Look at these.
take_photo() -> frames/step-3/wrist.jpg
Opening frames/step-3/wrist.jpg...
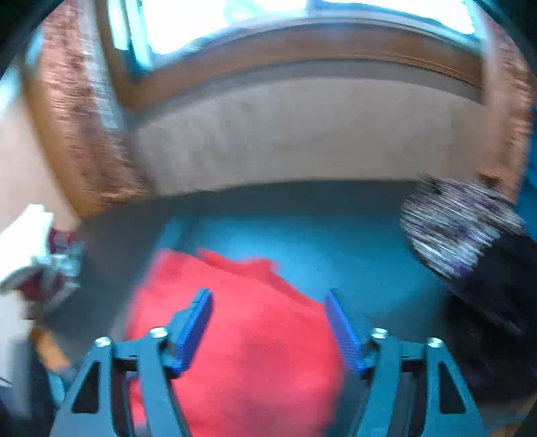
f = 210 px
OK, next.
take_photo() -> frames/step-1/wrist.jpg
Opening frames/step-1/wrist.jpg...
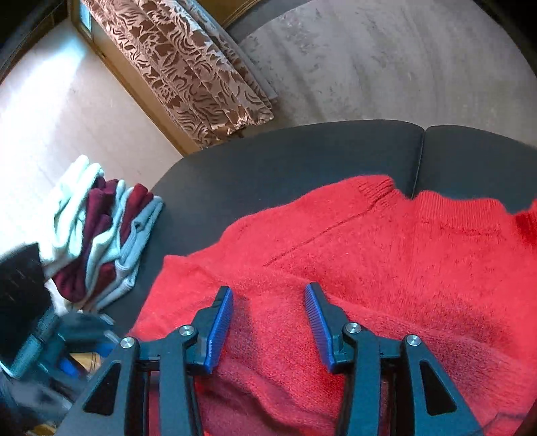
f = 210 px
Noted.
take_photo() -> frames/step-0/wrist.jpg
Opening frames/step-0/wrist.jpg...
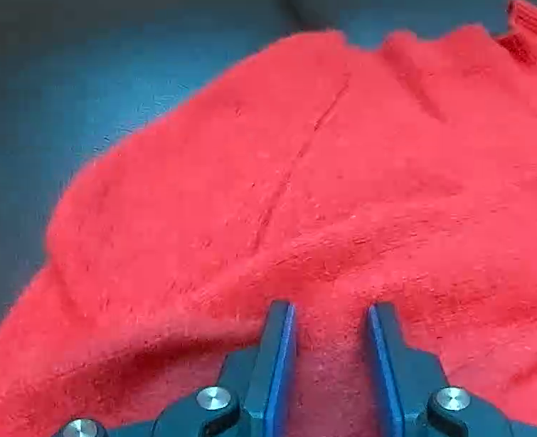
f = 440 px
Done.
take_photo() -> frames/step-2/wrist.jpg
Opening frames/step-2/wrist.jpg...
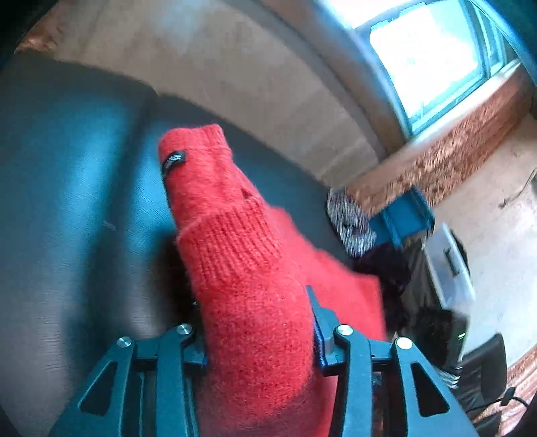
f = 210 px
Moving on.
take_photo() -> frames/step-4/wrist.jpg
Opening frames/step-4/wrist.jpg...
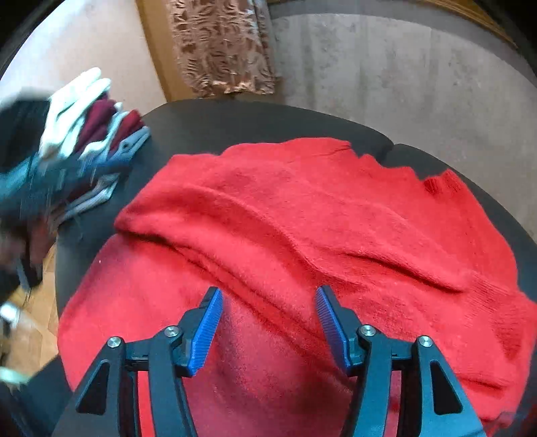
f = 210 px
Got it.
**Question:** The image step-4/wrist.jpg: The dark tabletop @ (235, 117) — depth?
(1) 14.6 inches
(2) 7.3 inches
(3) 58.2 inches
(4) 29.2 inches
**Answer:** (1) 14.6 inches

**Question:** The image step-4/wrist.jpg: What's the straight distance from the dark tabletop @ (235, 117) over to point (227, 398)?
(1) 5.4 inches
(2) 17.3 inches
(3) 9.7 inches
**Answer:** (2) 17.3 inches

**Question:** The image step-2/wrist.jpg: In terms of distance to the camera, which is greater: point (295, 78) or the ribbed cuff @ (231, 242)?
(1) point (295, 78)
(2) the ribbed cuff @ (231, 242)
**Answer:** (1) point (295, 78)

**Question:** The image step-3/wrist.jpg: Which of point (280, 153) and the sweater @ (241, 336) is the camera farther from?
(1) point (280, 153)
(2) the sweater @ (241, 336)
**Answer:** (1) point (280, 153)

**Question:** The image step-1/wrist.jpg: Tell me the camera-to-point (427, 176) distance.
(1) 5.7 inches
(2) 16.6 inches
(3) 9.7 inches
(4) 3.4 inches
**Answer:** (1) 5.7 inches

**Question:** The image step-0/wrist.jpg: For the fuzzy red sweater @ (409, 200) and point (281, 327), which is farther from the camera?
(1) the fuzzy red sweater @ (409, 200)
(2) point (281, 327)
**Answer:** (1) the fuzzy red sweater @ (409, 200)

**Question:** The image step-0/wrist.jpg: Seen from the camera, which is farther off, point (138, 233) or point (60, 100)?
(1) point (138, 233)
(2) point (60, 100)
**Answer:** (2) point (60, 100)

